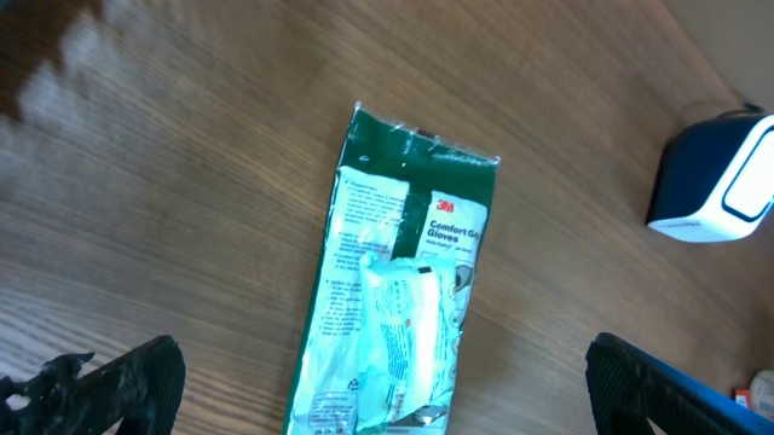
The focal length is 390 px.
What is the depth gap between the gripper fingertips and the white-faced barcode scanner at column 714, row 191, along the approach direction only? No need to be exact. The white-faced barcode scanner at column 714, row 191: 26 cm.
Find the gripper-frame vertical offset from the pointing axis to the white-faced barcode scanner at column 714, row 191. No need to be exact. It's 6 cm down.
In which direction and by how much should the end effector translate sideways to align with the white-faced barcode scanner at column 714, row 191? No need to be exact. 30 cm to the right or so.
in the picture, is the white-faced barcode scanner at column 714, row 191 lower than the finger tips No.
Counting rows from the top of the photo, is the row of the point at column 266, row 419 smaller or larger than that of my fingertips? The row number is larger for the point at column 266, row 419.
